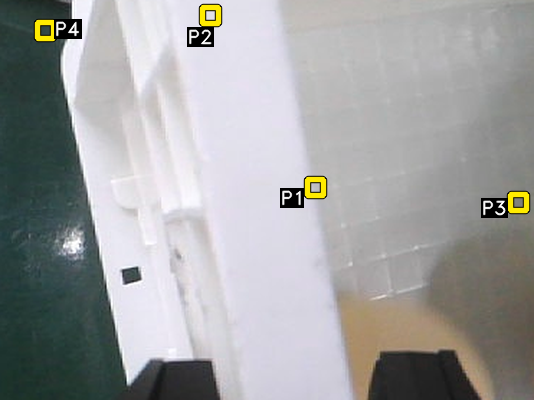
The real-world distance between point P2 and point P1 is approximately 24.5 cm.
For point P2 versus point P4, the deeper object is point P4.
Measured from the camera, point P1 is 34.2 cm away.
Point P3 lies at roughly 36.9 cm from the camera.
